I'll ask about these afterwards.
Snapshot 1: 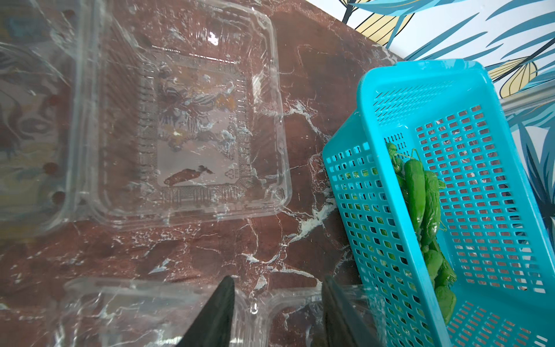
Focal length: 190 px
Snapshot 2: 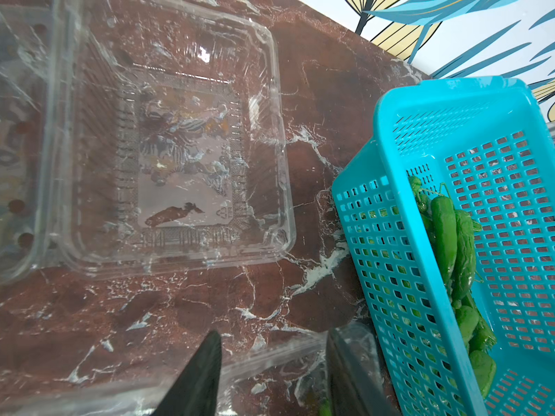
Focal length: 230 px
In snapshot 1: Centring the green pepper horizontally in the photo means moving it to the left.
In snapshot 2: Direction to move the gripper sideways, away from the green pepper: left.
